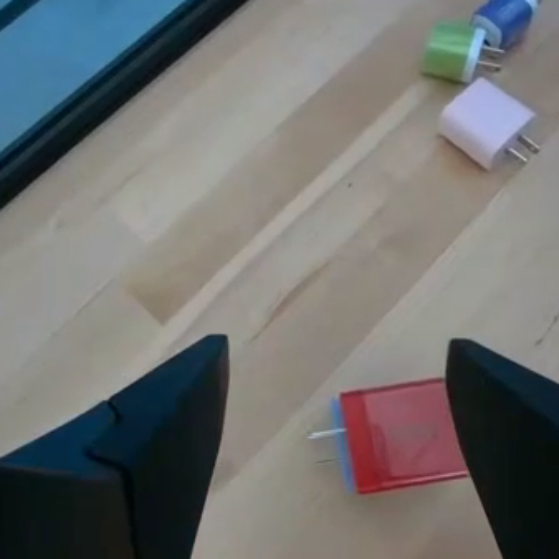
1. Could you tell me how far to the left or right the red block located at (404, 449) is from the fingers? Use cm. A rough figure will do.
Roughly 4 cm to the right for the red block located at (404, 449).
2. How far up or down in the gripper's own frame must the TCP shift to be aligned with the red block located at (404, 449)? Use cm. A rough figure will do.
For the arm to point straight at the red block located at (404, 449), its up/down shift in gripper coordinates is 10 cm down.
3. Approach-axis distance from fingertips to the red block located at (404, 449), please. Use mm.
I'd say 101 mm.
